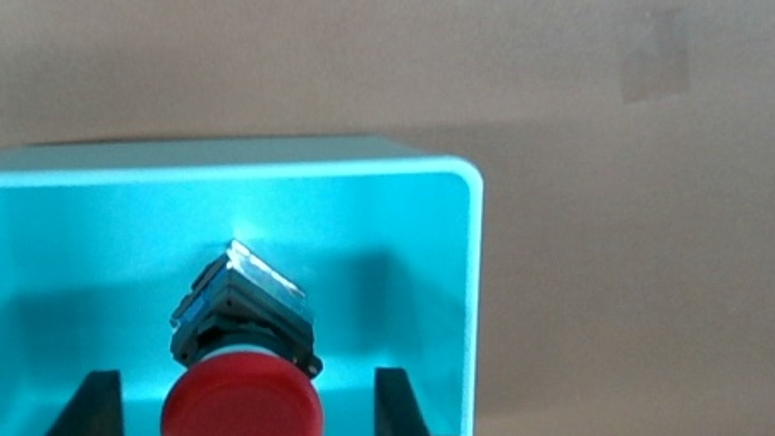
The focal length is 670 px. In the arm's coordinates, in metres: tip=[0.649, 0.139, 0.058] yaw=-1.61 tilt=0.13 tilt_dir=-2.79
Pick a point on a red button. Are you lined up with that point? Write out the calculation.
Red button: at (241, 426)
Where the gripper would land: (248, 401)
Error right in the picture ≈ -0.002 m
Error up in the picture ≈ 0.005 m (measured in the arm's xy plane; from this camera angle, the point appears below the landing spot)
Picture right, in the arm's axes = (cos(yaw), sin(yaw)) = (cos(-1.61), sin(-1.61)) = (-0.039, -0.999)
Picture up, in the arm's axes = (-sin(yaw), cos(yaw)) = (0.999, -0.039)
Move = error right * picture right + error up * picture up = -0.002 * (-0.039, -0.999) + 0.005 * (0.999, -0.039) = (0.005, 0.002) m
New position = tip + move = (0.649, 0.139) + (0.005, 0.002) = (0.654, 0.141) m
Distance to move = sqrt(0.005^2 + 0.002^2) = 0.005 m
Lined up (within 0.02 m)? 0.005 < 0.02, so yes
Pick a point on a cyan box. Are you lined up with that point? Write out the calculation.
Cyan box: at (167, 174)
Where the gripper would land: (248, 401)
Error right in the picture ≈ -0.016 m
Error up in the picture ≈ 0.059 m
Picture right, in the arm's axes = (cos(yaw), sin(yaw)) = (cos(-1.61), sin(-1.61)) = (-0.039, -0.999)
Picture up, in the arm's axes = (-sin(yaw), cos(yaw)) = (0.999, -0.039)
Move = error right * picture right + error up * picture up = -0.016 * (-0.039, -0.999) + 0.059 * (0.999, -0.039) = (0.060, 0.014) m
New position = tip + move = (0.649, 0.139) + (0.060, 0.014) = (0.709, 0.153) m
Distance to move = sqrt(0.060^2 + 0.014^2) = 0.062 m
Lined up (within 0.02 m)? 0.062 >= 0.02, so no
